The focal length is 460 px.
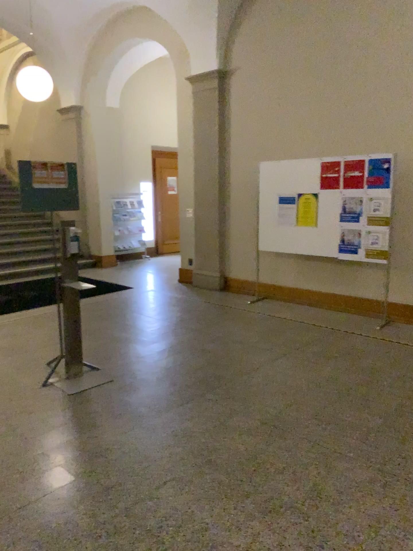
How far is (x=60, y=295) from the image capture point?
3906mm

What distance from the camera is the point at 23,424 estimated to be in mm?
3123

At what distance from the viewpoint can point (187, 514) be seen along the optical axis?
7.33 feet

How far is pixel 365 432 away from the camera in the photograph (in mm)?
2969

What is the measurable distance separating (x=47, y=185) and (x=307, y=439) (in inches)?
110

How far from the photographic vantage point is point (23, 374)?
397 cm

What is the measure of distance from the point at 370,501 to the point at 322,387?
1.36 meters

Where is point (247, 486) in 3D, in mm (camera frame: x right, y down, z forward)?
(222, 1153, 2439)

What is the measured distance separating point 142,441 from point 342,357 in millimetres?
2181

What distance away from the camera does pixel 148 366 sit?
13.5 feet

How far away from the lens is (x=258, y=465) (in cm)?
263

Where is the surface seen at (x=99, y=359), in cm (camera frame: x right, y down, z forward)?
(-99, 84, 426)

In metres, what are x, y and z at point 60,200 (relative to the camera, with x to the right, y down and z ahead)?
(-1.22, -0.58, 3.84)

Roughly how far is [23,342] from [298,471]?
328cm

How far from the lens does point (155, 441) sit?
9.48 feet

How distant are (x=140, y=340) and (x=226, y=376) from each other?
1.27m

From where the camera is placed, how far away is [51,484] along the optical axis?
8.13 ft
